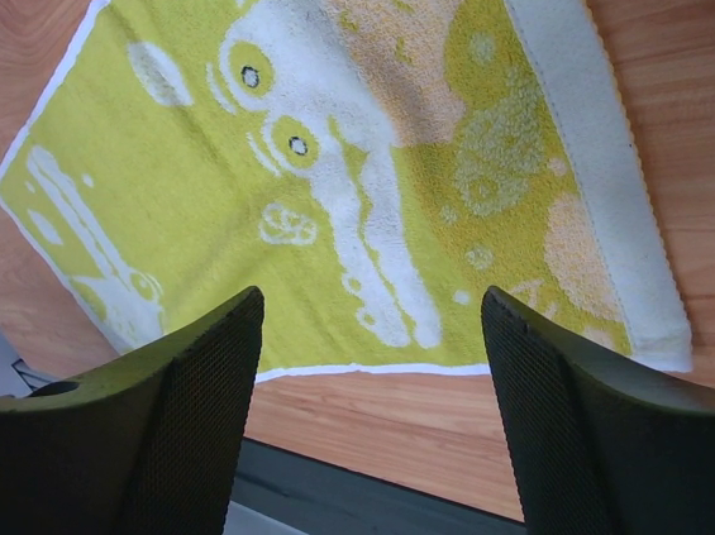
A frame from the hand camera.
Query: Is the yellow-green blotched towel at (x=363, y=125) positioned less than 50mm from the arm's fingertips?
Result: No
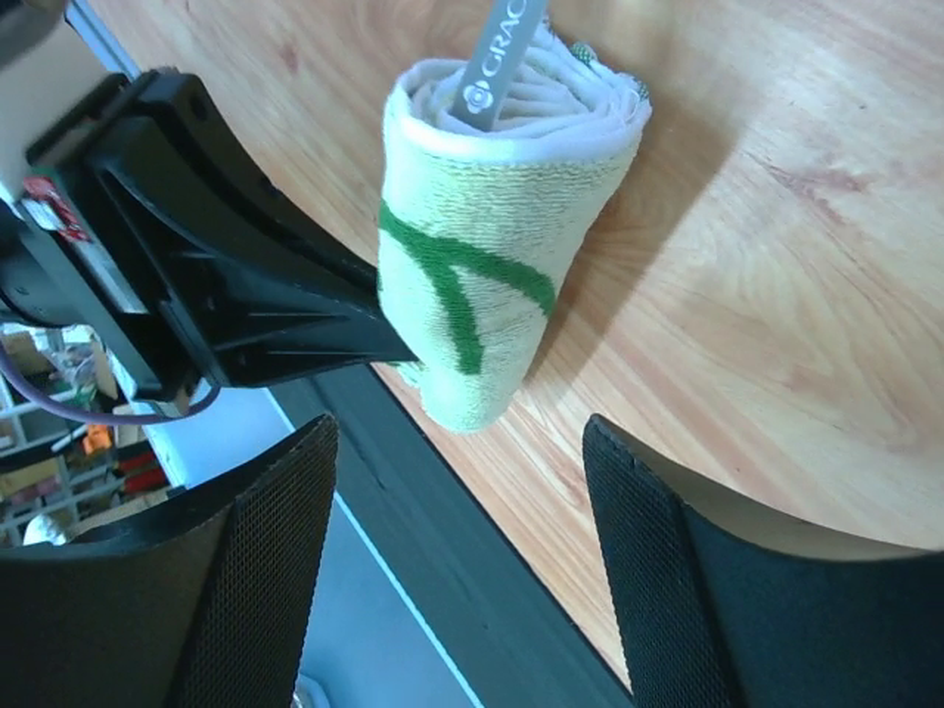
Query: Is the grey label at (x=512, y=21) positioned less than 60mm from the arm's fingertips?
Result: No
